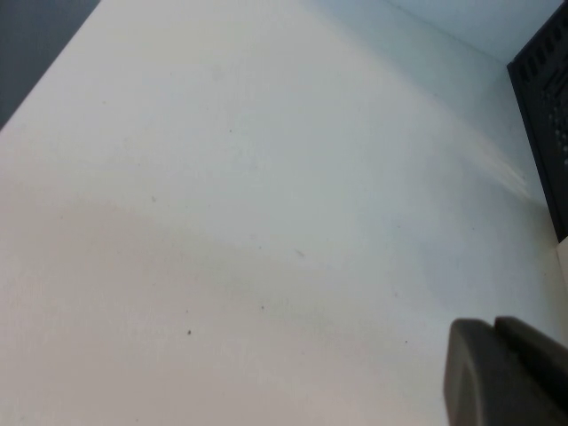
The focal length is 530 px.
If you measured from the camera, would pixel (352, 327) or pixel (58, 331) be closer?
pixel (58, 331)

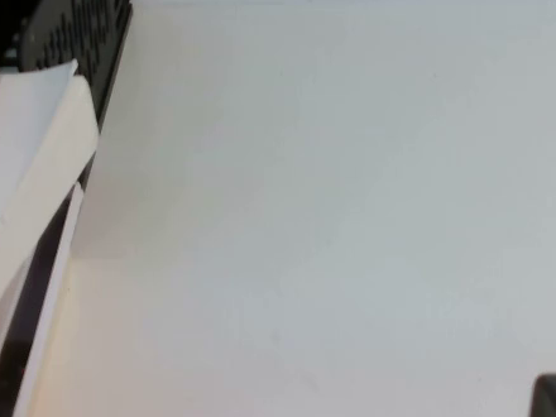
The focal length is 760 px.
If you measured from the camera, would pixel (70, 244) or pixel (17, 96) be closer?
pixel (17, 96)

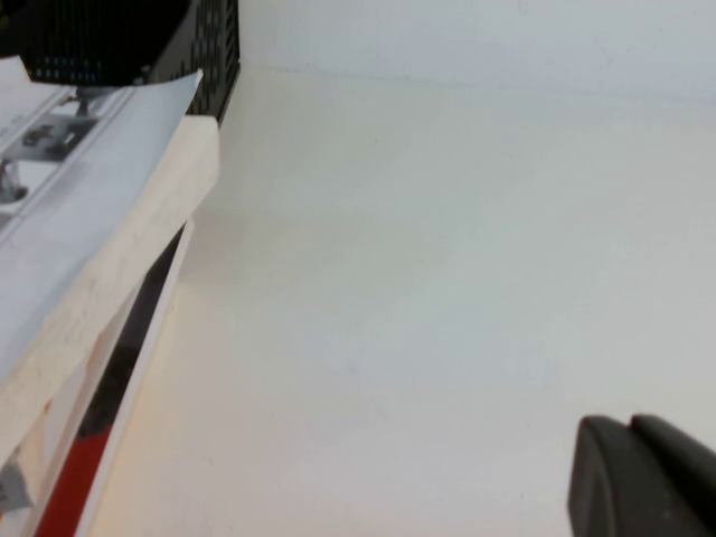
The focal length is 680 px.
If you measured from the camera, would pixel (557, 467) or pixel (22, 349) be closer?
pixel (22, 349)

